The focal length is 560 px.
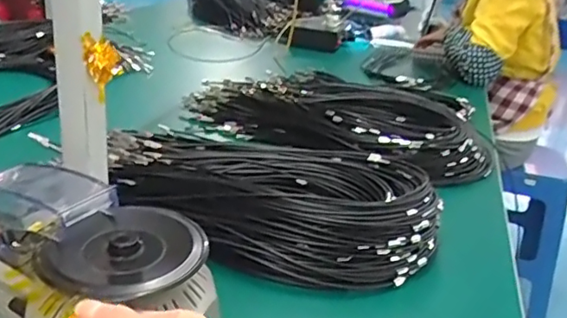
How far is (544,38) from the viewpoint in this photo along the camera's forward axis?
62.73 inches

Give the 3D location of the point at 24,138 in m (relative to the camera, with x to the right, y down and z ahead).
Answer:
(-0.435, -0.034, 0.943)

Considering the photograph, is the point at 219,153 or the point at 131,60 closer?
the point at 219,153

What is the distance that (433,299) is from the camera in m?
1.237

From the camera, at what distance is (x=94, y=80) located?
1.646 ft

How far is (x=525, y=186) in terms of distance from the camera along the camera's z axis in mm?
1652

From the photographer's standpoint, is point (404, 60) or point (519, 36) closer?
point (519, 36)

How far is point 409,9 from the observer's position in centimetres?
235.3

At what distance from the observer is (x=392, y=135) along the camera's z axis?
0.915 meters

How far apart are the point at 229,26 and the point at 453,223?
3.640 feet

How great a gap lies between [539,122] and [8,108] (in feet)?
4.428

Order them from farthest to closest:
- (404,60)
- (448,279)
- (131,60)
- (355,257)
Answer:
(404,60), (131,60), (448,279), (355,257)

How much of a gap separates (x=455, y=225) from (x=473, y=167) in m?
0.178

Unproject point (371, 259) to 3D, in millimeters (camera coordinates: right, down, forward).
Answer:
(97, 111, 621)

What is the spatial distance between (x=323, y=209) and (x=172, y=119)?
0.541 m

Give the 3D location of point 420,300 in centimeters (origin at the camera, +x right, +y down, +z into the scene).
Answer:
(30.2, 31.2, 123.9)

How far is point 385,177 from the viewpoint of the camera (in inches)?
30.62

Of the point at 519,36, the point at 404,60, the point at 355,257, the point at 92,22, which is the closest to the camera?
the point at 92,22

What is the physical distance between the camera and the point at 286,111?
1006mm

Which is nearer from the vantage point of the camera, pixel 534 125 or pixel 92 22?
pixel 92 22

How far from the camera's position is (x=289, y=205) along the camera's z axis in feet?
2.070

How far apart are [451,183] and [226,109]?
42.6 cm

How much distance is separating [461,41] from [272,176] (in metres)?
0.983
